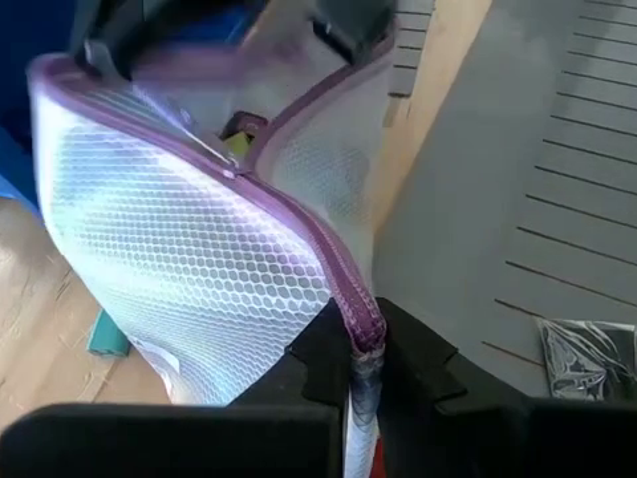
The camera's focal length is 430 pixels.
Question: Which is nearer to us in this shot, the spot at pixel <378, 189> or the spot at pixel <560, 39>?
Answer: spot at pixel <378, 189>

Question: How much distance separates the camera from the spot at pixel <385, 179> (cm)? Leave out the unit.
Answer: 35.1

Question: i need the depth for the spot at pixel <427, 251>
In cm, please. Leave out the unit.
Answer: 31.1

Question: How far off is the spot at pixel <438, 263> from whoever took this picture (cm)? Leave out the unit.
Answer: 30.6

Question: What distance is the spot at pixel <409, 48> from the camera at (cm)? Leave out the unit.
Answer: 44.5

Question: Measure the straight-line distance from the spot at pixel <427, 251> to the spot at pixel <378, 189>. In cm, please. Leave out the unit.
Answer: 6.8

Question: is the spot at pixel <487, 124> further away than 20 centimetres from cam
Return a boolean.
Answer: true

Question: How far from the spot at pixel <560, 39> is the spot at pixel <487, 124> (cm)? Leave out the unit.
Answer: 15.3

